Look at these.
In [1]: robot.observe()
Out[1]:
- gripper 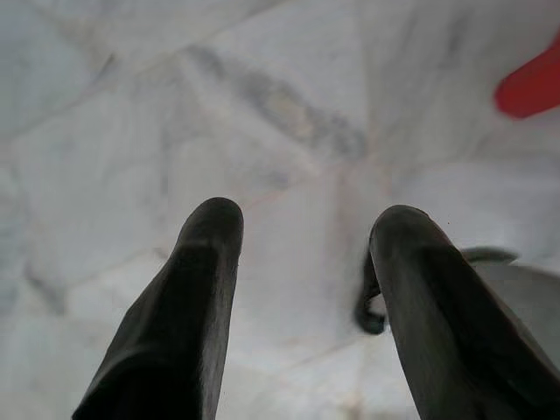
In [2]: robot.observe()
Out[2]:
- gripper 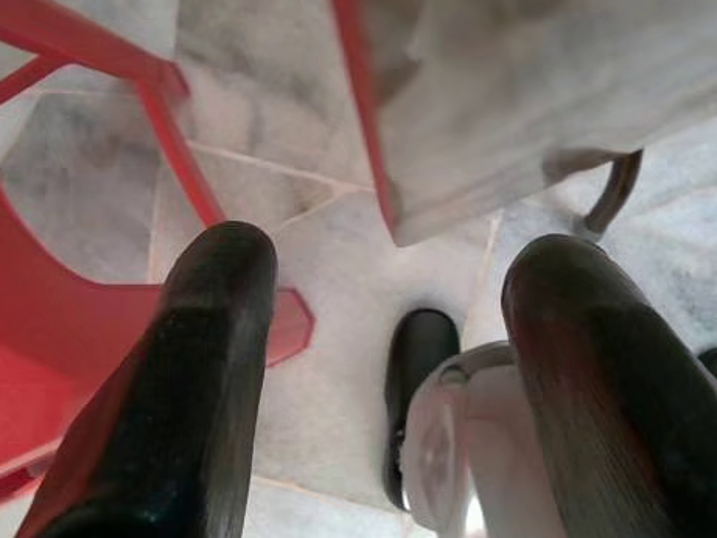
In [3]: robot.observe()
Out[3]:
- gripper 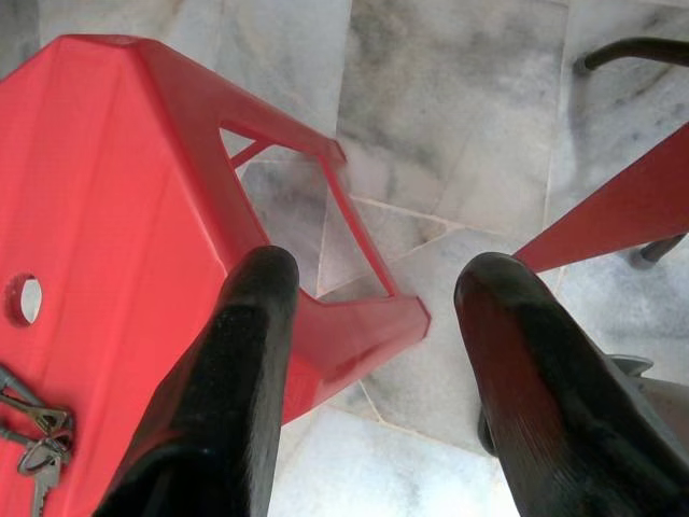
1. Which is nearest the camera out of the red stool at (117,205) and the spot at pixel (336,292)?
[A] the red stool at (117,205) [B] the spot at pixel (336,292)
A
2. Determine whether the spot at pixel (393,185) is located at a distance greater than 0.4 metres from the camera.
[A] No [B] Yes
B
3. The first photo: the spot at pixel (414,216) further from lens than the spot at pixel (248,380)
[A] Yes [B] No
B
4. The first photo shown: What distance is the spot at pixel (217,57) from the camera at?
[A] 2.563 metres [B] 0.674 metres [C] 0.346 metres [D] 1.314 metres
B
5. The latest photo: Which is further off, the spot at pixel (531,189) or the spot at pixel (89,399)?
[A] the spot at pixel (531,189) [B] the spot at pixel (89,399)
A
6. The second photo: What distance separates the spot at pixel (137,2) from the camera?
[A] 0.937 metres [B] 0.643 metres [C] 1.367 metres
B
